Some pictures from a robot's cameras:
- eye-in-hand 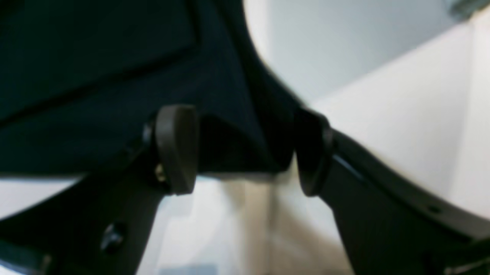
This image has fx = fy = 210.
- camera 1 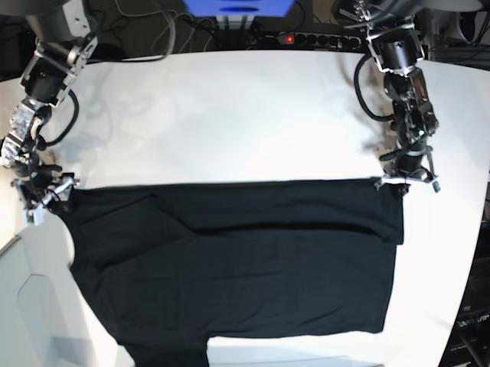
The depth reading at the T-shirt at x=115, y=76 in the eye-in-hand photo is 14.3 centimetres.
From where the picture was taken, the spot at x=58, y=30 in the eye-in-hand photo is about 14.7 centimetres away.
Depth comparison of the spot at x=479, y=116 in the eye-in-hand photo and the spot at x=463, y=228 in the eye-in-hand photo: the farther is the spot at x=479, y=116 in the eye-in-hand photo.
